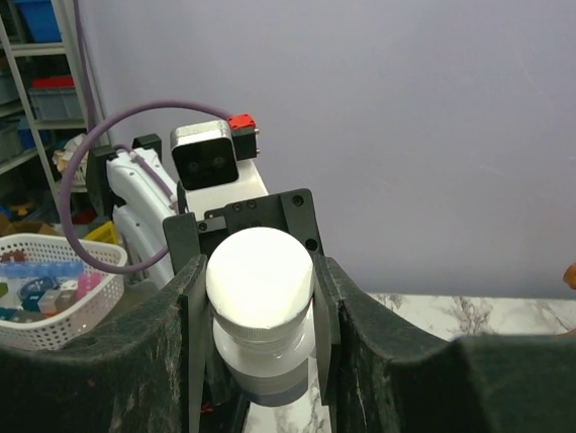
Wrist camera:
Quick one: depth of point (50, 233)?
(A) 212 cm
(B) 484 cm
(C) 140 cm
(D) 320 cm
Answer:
A
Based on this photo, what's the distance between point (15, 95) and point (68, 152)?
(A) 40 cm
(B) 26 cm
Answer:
A
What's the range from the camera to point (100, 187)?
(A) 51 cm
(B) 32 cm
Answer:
A
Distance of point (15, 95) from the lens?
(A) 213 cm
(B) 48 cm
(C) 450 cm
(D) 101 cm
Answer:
A
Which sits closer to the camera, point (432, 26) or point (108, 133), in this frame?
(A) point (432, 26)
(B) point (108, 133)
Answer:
A
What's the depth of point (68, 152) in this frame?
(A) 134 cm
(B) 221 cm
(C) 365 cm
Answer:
B
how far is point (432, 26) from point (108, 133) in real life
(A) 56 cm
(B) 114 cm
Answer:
A
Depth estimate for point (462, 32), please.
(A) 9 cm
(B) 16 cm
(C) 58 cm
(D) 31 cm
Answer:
C
